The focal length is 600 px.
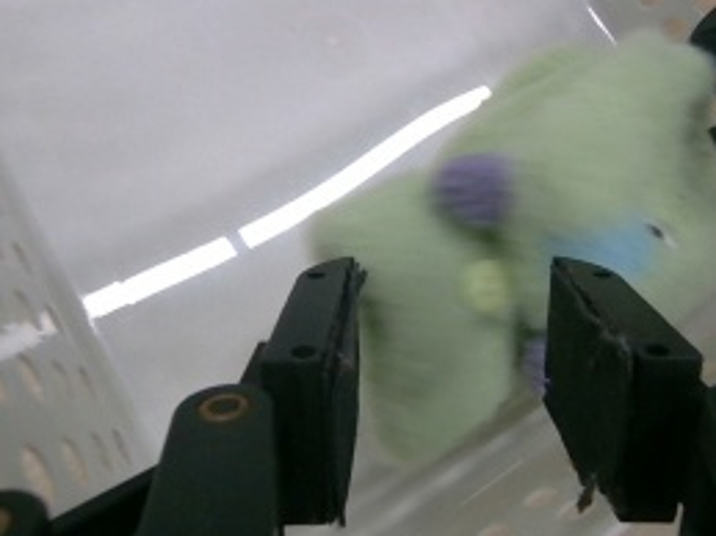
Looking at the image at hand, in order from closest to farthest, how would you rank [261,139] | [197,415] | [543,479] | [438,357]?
1. [197,415]
2. [438,357]
3. [543,479]
4. [261,139]

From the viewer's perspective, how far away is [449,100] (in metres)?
0.19

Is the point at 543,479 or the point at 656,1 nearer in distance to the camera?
the point at 543,479

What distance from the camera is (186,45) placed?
0.17m

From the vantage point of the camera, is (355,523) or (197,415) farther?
(355,523)

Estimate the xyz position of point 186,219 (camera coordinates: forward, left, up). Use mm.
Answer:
(164, 45, 13)

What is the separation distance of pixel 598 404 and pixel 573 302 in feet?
0.05

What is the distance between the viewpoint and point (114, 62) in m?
0.17

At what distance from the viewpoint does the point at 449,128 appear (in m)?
0.18

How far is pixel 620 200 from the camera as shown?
0.400 feet

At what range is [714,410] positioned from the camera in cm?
6.0

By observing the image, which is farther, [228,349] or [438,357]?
[228,349]

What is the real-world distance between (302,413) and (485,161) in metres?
0.06

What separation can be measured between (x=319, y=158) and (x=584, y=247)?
86 millimetres

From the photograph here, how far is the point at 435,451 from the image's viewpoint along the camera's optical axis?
0.400 ft

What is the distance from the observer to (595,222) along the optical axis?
11.6cm

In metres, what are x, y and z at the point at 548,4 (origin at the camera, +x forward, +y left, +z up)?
(0.202, -0.066, 0.092)

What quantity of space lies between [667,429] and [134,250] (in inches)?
5.26

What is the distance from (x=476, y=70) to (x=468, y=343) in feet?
0.34

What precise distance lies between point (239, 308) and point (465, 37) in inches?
4.45

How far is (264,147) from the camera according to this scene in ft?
0.56

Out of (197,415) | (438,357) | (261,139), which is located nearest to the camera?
(197,415)

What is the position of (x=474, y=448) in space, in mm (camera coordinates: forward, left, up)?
(163, -32, -50)
